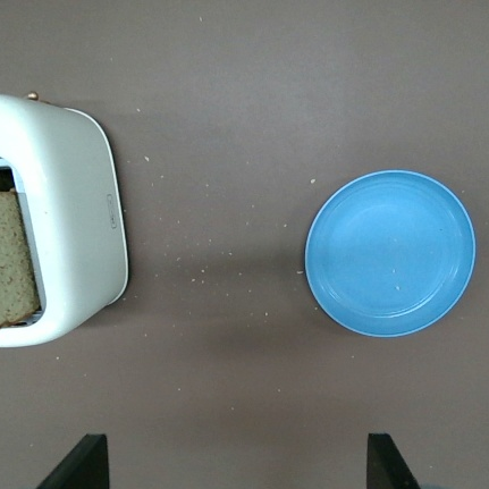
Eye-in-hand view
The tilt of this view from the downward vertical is 11°.
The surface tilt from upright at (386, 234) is 89°.
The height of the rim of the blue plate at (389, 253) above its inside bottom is 1.6cm.
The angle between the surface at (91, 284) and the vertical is 2°.
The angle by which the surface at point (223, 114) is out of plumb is 90°.
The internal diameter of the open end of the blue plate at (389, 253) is 18.8cm.
